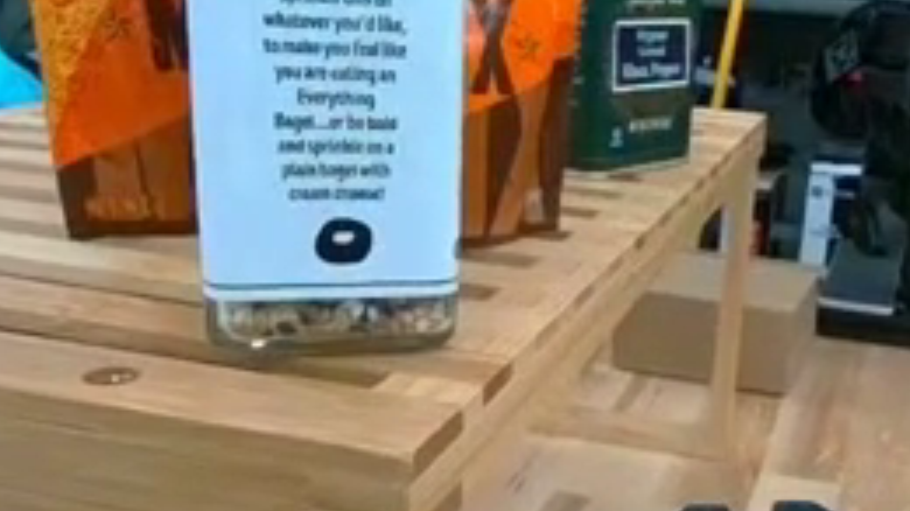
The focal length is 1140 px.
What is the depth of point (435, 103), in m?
0.188
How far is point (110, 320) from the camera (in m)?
0.214
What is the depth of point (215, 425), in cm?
18.0
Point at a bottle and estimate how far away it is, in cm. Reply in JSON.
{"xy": [320, 33], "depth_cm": 17.7}
